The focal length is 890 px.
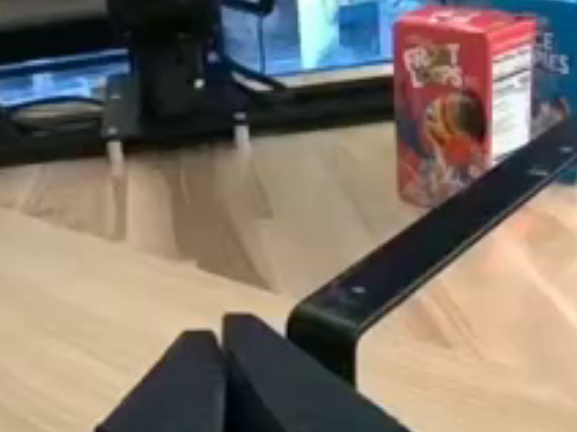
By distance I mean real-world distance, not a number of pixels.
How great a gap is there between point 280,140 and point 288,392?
26.42 inches

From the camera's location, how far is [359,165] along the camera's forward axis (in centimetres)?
69.0

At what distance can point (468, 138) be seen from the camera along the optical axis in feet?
1.840

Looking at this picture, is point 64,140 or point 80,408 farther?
point 64,140

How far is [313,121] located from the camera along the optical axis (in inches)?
30.61

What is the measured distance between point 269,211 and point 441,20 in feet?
0.550

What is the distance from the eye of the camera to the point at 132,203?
2.103ft

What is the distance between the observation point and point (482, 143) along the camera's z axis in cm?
55.5

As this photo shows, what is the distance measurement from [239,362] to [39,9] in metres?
1.059

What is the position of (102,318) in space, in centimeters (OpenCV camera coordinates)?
(-8.6, 4.7, 40.3)

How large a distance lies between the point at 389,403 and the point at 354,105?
0.484 m

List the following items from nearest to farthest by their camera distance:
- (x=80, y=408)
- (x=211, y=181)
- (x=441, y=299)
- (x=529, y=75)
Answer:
(x=80, y=408), (x=441, y=299), (x=529, y=75), (x=211, y=181)

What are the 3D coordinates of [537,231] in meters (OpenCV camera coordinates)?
(0.146, 0.009, 0.567)

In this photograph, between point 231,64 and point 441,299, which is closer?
point 441,299

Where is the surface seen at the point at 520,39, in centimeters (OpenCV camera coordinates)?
(13.3, -10.3, 54.6)

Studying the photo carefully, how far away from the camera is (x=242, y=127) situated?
74.8cm

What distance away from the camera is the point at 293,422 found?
0.076 meters

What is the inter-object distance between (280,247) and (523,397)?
248mm

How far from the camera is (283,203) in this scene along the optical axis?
2.050 feet

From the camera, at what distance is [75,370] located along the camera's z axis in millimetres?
364

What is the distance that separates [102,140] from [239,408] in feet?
2.245

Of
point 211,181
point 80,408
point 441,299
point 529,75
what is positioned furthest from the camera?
point 211,181

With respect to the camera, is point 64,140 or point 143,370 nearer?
point 143,370
